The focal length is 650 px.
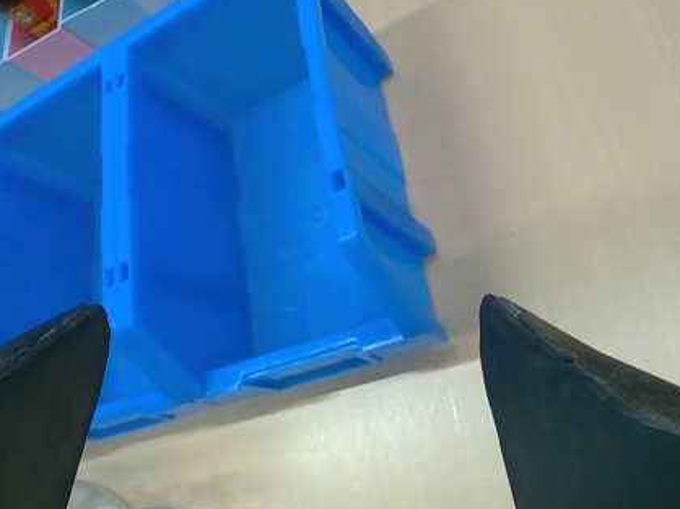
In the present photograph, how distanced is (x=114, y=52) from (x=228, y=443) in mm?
267

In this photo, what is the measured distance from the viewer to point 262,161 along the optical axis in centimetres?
47.0

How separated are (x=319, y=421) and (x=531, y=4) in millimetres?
289

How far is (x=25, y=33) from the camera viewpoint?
1.876 ft

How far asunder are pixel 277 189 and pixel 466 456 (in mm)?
218

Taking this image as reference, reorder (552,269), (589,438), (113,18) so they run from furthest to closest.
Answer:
(113,18) → (552,269) → (589,438)

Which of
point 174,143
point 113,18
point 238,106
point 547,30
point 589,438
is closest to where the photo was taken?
point 589,438

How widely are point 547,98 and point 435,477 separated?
0.22 metres

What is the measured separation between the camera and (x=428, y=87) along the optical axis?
16.49 inches

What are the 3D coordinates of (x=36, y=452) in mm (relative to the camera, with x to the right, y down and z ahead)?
(-55, 36, 114)

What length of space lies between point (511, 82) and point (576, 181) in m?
0.08

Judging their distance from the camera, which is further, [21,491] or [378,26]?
[378,26]

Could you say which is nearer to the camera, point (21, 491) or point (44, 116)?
point (21, 491)

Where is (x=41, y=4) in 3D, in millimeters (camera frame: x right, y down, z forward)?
(-260, -218, 539)

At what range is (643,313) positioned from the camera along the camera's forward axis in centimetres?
32.3

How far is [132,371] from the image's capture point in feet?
1.56

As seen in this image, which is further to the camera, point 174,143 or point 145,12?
point 145,12

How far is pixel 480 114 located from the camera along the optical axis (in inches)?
15.56

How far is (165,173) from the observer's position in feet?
1.33

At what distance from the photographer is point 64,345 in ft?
0.41

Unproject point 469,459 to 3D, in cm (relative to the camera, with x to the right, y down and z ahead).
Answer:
(6.8, 10.8, 34.5)

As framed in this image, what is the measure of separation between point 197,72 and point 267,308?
171mm

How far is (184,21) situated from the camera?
1.306ft
